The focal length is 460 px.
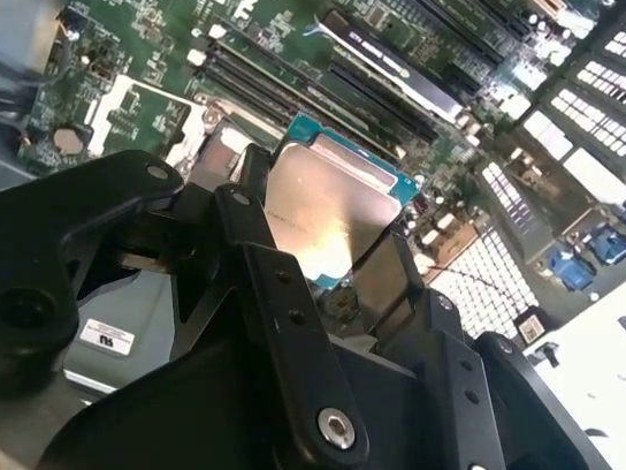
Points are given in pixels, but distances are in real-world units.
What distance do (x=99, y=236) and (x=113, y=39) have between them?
250 millimetres

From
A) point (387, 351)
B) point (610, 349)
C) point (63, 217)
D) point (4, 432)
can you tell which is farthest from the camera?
point (610, 349)

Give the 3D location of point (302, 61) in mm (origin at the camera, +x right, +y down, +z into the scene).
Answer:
(-7, -112, 291)

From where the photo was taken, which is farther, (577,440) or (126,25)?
(126,25)

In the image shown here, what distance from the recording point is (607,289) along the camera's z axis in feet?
0.713

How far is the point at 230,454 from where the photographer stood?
0.062m

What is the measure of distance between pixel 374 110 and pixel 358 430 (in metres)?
0.271

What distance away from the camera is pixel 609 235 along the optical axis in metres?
0.231

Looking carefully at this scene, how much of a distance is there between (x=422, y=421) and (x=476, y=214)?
27.1cm

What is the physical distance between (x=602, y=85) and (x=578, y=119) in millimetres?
22

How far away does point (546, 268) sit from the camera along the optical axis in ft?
0.809

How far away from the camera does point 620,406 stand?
0.542 metres

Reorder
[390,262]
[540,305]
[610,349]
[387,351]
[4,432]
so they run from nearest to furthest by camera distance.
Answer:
[4,432] → [387,351] → [390,262] → [540,305] → [610,349]

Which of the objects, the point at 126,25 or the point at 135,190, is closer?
the point at 135,190

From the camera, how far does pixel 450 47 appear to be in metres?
0.286

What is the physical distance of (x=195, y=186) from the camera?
4.60 inches

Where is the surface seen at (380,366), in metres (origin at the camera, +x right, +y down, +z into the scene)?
(0.013, 0.025, 0.088)

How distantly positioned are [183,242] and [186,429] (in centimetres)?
5.1

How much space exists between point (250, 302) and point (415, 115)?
260 millimetres

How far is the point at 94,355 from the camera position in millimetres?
267

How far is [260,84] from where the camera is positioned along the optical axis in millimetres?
296

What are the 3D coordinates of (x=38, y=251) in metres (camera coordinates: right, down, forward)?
(-0.042, 0.003, 0.069)

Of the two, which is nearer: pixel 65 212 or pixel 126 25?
pixel 65 212
